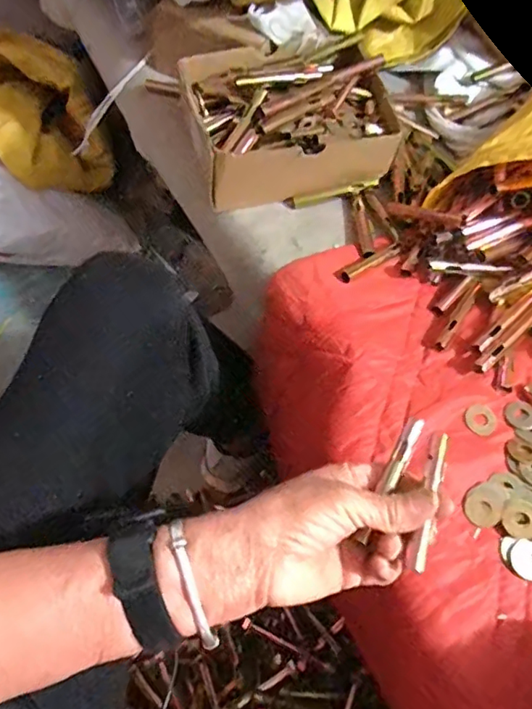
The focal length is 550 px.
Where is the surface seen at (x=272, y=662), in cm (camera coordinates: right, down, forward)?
(0.6, 31.5, 55.9)

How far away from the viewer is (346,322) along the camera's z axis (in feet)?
1.49

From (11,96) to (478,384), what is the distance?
92.2cm

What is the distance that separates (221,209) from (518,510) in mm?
361

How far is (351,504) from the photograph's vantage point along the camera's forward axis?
0.31 metres

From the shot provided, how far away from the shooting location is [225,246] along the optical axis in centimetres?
53.2

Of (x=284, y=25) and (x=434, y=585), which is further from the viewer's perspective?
(x=284, y=25)

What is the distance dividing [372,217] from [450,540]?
302 mm

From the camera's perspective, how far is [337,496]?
30.6 centimetres

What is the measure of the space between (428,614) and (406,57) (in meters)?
0.58

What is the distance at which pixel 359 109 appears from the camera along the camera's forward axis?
55.1cm

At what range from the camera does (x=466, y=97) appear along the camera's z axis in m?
0.60

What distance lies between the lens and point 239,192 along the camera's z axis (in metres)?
0.52

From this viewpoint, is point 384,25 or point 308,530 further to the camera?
point 384,25

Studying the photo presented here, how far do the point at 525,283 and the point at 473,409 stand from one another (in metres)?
0.12

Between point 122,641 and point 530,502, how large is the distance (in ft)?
0.93

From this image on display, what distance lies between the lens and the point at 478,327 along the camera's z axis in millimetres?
459

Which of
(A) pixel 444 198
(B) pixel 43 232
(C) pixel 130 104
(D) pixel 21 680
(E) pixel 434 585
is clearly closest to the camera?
(D) pixel 21 680

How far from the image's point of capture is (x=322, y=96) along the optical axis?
51.9cm

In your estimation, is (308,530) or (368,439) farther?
(368,439)

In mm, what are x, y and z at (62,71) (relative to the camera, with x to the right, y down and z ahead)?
(-345, -480, 927)

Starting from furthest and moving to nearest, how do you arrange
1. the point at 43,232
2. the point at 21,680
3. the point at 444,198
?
the point at 43,232
the point at 444,198
the point at 21,680

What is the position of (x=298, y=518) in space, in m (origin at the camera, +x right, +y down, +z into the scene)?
(0.017, 0.089, 0.296)
